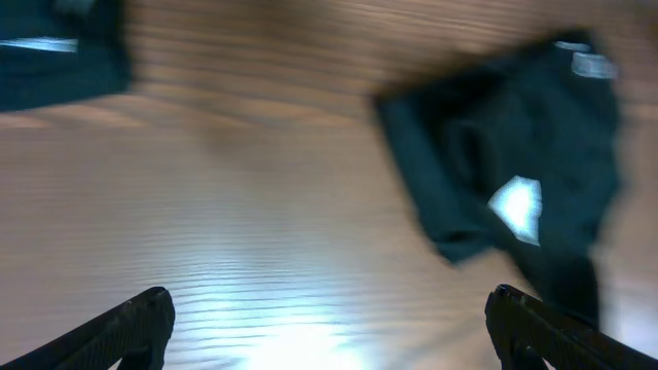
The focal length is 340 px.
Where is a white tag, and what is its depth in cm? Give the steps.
Position in the image: (515, 201)
Edge pixels: (512, 231), (517, 176)
Size in the image = sqrt((517 - 512)**2 + (231 - 176)**2) = 55 px
Real size ~ 5.2 cm
Depth = focal length * real size / size in the image = 340 * 5.2 / 55 = 32.1 cm
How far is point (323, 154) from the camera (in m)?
0.271
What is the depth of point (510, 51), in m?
0.310
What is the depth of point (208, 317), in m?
0.254
